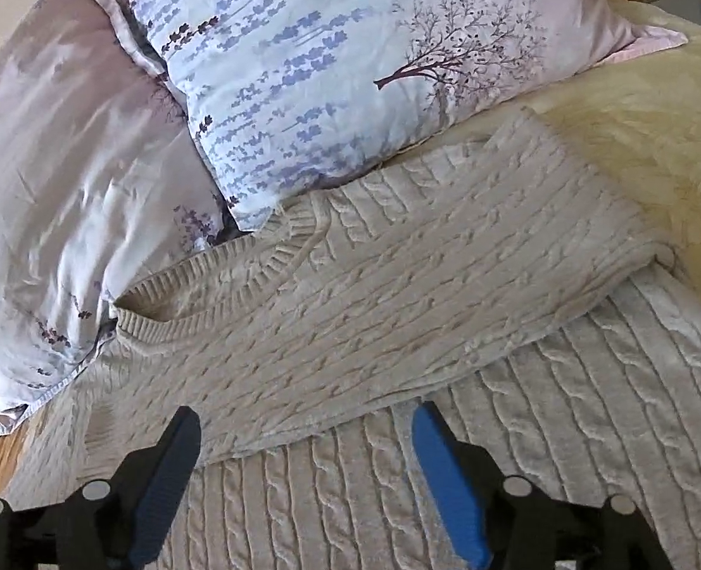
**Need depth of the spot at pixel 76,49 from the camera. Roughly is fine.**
24 cm

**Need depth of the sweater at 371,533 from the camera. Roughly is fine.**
13 cm

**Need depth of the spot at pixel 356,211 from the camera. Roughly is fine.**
27 cm

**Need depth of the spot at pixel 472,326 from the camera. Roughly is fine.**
17 cm

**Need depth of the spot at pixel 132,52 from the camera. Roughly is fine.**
27 cm

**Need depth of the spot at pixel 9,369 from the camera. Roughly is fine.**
32 cm

